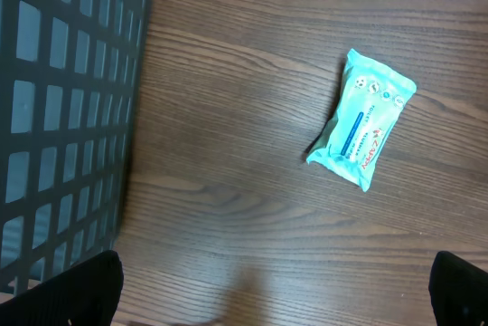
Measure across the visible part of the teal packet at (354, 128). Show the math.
Physical size ≈ 12.4 cm
Endpoints: (333, 172), (385, 65)
Size in the image = √((385 − 333)² + (172 − 65)²) = 119 px
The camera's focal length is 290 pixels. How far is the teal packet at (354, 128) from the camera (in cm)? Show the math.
Depth = focal length × physical size ÷ size in the image = 290 × 12.4 ÷ 119 = 30.2 cm
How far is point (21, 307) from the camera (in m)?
0.06
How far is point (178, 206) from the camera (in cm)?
35.1
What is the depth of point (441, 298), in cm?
8.1
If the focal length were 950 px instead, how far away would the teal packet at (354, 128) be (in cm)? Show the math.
Depth = focal length × physical size ÷ size in the image = 950 × 12.4 ÷ 119 = 99.0 cm
